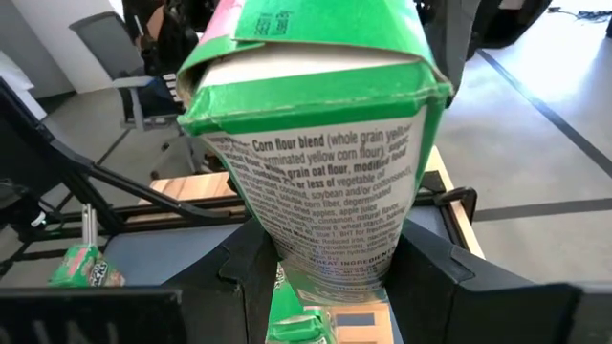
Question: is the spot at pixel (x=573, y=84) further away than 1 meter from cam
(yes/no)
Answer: Yes.

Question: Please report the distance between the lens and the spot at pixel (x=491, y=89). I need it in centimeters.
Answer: Looks like 266.4 centimeters.

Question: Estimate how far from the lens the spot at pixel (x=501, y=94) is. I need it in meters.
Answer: Around 2.572 meters.

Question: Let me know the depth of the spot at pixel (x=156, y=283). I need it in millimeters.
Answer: About 624 millimeters from the camera.

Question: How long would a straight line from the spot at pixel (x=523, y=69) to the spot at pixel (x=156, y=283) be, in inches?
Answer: About 134.0 inches.

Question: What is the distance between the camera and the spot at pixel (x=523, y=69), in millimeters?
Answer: The spot at pixel (x=523, y=69) sits about 2824 millimeters away.

